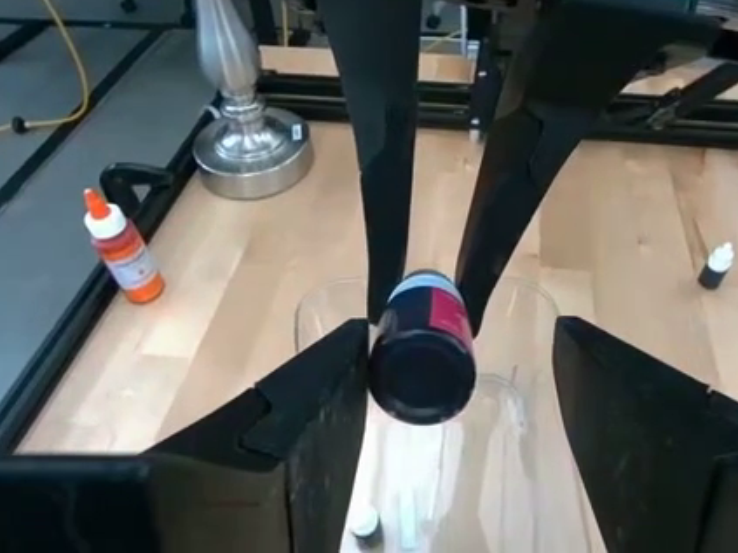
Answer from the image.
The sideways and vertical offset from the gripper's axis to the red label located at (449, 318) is 0.2 inches left and 0.2 inches up.
